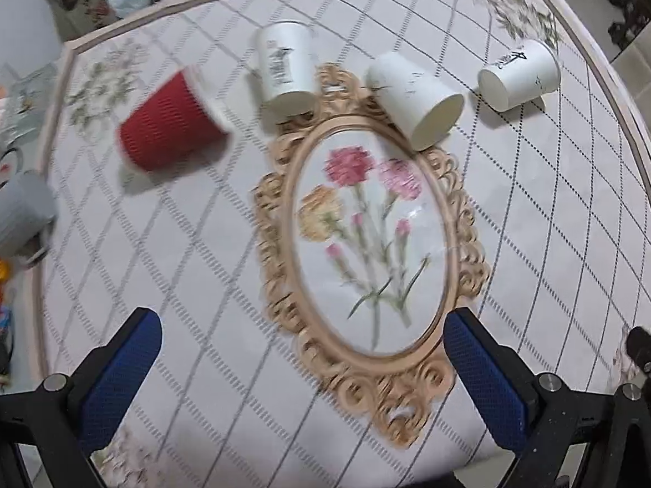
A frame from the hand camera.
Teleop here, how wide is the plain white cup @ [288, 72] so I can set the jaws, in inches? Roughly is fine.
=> 2 in
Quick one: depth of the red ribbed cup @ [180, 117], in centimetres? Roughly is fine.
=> 31 cm
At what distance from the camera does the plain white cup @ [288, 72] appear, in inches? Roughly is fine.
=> 13 in
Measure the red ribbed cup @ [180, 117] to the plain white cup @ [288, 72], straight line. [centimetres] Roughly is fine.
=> 12 cm
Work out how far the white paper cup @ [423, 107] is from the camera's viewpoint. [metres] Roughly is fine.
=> 0.29 m
